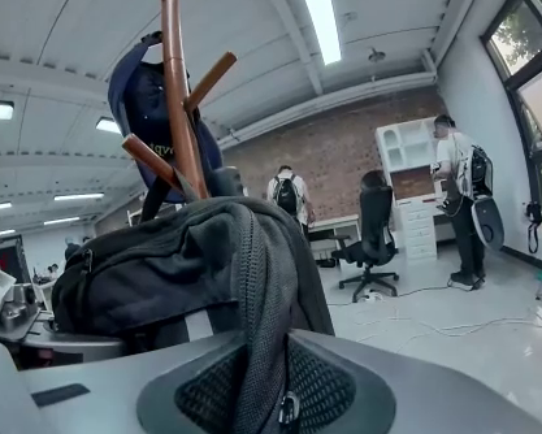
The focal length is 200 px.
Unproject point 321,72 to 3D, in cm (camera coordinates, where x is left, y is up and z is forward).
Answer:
(-71.2, 208.9, 245.8)

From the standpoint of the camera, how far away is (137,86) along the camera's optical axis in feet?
0.747

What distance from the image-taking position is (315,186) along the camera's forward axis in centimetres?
319.2

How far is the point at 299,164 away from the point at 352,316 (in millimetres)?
2511

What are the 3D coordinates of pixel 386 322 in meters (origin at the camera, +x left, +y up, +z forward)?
(-0.898, -0.804, 1.251)

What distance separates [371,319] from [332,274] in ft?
4.068

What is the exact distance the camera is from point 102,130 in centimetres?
238.0

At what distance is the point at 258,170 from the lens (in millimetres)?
3593

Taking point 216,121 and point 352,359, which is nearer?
point 352,359

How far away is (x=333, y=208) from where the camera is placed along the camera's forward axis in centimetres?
309.8

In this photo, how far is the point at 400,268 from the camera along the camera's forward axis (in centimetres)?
216.0

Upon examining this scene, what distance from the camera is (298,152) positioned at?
3268 millimetres

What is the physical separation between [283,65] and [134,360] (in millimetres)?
3006

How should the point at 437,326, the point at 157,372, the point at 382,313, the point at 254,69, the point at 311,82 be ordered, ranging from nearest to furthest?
the point at 157,372 < the point at 437,326 < the point at 382,313 < the point at 254,69 < the point at 311,82

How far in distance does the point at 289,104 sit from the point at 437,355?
375.3 cm

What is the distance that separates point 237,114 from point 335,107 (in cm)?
166.9

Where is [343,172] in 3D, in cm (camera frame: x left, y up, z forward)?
(-114.9, 72.4, 299.3)

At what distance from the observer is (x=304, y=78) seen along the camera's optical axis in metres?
2.579

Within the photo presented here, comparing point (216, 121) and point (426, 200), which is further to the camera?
point (216, 121)

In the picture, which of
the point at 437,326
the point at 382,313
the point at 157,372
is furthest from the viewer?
the point at 382,313

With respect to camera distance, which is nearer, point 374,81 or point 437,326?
point 437,326

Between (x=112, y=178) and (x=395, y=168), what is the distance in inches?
226.53

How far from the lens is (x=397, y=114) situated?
102.65 inches
